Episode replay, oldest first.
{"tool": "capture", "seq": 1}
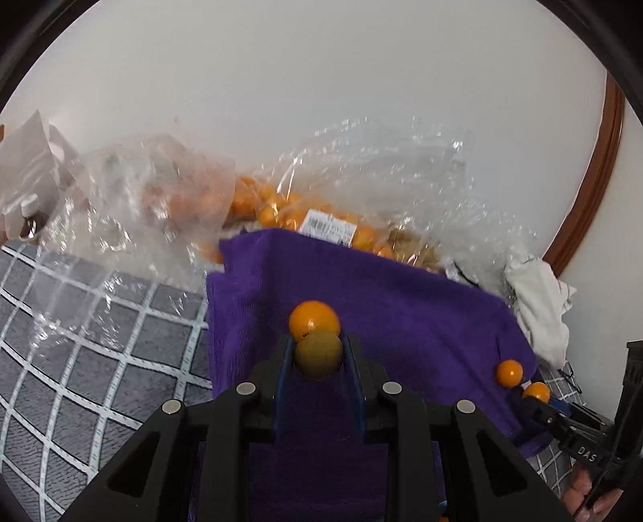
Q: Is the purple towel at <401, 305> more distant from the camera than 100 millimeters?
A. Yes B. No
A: A. Yes
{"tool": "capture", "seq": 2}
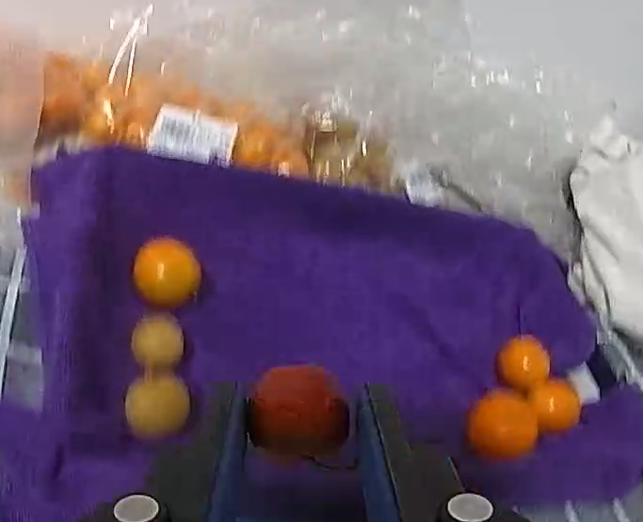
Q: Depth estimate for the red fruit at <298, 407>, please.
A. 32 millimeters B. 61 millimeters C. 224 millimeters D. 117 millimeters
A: D. 117 millimeters
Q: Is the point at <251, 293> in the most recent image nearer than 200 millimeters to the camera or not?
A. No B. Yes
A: A. No
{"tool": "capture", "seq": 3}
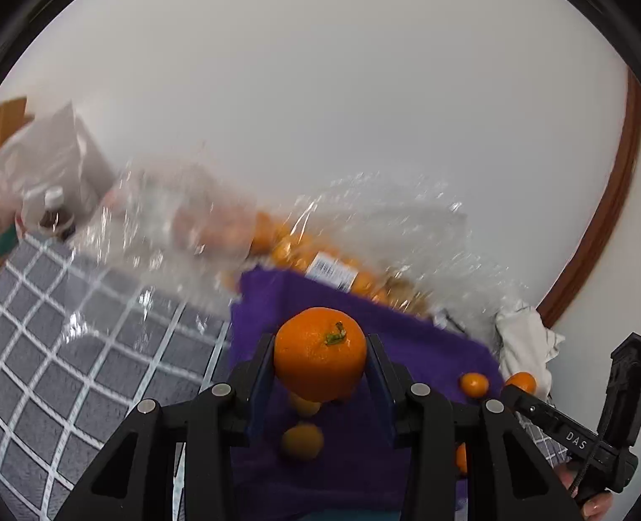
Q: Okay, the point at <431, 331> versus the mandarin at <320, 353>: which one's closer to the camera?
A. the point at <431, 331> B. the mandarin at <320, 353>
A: B. the mandarin at <320, 353>
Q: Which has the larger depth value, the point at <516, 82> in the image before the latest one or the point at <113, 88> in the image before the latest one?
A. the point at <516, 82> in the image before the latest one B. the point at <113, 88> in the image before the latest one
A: A. the point at <516, 82> in the image before the latest one
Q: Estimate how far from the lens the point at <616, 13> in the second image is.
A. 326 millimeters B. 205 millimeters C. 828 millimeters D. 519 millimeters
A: D. 519 millimeters
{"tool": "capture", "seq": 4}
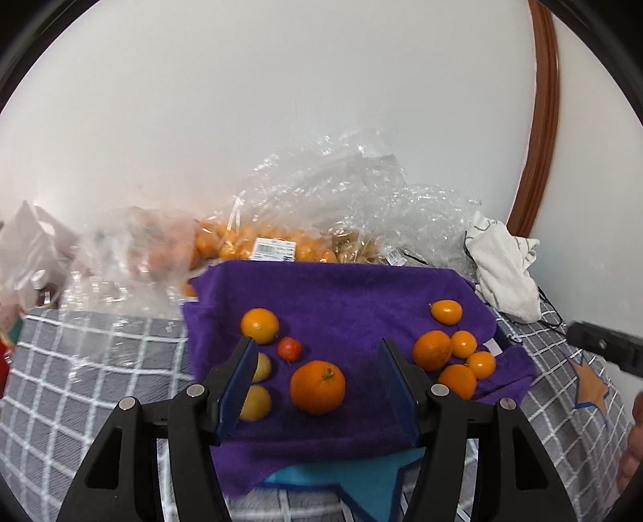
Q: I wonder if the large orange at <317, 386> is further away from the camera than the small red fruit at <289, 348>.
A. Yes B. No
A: B. No
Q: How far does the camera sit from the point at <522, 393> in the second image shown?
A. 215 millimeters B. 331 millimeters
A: B. 331 millimeters
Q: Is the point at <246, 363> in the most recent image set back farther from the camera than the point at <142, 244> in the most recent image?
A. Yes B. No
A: B. No
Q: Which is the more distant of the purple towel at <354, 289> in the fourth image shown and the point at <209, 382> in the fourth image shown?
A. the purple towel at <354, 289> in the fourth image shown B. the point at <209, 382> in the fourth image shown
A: A. the purple towel at <354, 289> in the fourth image shown
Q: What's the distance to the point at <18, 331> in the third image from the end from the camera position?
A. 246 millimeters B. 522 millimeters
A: A. 246 millimeters
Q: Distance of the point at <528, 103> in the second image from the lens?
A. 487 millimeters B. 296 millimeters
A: A. 487 millimeters
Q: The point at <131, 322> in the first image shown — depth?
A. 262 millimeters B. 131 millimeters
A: B. 131 millimeters
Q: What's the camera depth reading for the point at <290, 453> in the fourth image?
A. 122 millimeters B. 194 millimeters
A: A. 122 millimeters
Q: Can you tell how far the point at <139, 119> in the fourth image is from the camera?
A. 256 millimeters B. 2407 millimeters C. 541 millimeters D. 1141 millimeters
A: A. 256 millimeters
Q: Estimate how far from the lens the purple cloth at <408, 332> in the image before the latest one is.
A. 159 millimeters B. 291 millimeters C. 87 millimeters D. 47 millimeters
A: B. 291 millimeters
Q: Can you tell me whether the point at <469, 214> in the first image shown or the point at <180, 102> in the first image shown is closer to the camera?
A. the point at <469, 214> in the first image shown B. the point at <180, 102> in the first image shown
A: B. the point at <180, 102> in the first image shown
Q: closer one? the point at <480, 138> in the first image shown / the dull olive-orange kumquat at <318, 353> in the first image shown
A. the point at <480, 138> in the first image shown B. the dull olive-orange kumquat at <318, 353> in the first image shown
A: B. the dull olive-orange kumquat at <318, 353> in the first image shown
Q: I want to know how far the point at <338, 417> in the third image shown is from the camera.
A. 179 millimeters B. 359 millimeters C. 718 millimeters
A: A. 179 millimeters
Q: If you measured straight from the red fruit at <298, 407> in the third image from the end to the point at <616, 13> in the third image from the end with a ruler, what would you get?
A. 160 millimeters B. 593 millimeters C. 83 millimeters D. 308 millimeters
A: B. 593 millimeters
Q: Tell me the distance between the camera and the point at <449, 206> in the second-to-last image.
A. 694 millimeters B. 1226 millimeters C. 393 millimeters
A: C. 393 millimeters
